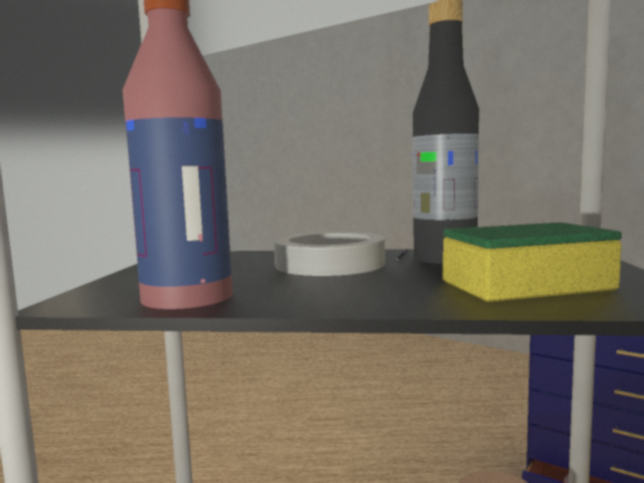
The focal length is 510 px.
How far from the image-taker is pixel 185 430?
2.014 feet

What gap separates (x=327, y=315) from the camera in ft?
1.037

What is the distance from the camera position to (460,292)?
36.2 cm

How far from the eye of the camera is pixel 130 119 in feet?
1.095

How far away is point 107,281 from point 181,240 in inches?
5.48

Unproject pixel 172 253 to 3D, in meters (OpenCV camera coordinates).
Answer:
(-0.098, 0.008, 0.337)

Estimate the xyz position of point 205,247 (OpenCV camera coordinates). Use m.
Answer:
(-0.078, 0.004, 0.344)

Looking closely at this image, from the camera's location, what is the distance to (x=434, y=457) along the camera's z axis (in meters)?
2.394

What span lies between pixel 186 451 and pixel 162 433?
2.310 metres

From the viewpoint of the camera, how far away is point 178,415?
1.991ft

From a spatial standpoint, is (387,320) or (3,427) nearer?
(387,320)

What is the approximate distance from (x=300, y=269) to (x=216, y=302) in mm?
101

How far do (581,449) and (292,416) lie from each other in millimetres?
2440

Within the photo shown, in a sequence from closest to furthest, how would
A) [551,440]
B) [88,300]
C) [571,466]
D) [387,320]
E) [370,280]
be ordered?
[387,320], [88,300], [370,280], [571,466], [551,440]

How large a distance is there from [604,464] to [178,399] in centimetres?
191.7

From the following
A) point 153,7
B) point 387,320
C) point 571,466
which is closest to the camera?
point 387,320

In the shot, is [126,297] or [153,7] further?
[126,297]

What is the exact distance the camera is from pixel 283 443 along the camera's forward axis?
255.8 centimetres

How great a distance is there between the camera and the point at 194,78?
0.331m

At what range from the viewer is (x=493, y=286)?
1.091ft

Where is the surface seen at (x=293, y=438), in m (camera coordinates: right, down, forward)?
(-0.145, 0.995, 2.603)

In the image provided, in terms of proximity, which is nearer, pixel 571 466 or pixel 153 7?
pixel 153 7

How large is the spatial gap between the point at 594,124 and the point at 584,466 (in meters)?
0.361
